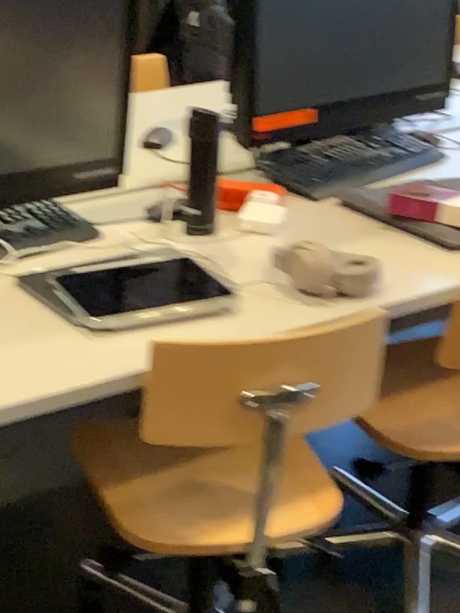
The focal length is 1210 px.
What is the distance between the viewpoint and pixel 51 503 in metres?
2.61

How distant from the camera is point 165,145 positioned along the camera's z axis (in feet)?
8.23

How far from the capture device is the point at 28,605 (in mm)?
2297

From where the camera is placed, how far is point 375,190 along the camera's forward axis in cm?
252

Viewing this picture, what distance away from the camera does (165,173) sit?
96.7 inches

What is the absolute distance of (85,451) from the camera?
2054 millimetres

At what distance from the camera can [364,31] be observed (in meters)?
2.57

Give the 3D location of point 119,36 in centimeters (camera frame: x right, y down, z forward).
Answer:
(-20, -48, 216)

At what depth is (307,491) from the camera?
2072 millimetres

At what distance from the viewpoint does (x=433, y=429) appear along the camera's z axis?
2235 mm

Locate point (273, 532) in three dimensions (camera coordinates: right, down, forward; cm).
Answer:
(7, 37, 200)

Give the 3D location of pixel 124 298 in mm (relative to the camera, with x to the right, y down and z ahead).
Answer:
(-161, -12, 1852)
